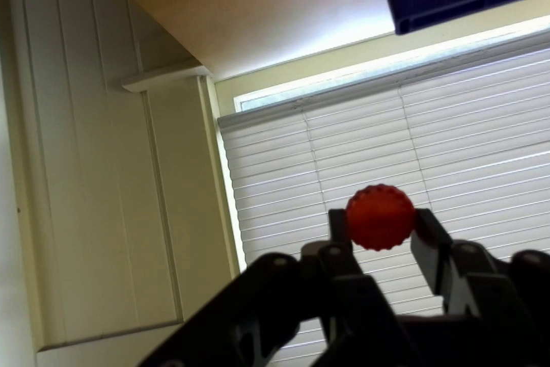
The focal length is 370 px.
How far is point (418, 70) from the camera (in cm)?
74.2
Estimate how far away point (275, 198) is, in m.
0.77
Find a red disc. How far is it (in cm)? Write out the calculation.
Pixel: (379, 207)
Edges: (347, 222), (414, 212)
Apparent size = √((414 − 347)² + (222 − 212)²) = 68 px
Physical size ≈ 2.9 cm
Distance from the camera = focal length × physical size ÷ apparent size = 370 × 2.9 ÷ 68 = 15.8 cm
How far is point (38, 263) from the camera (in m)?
0.82
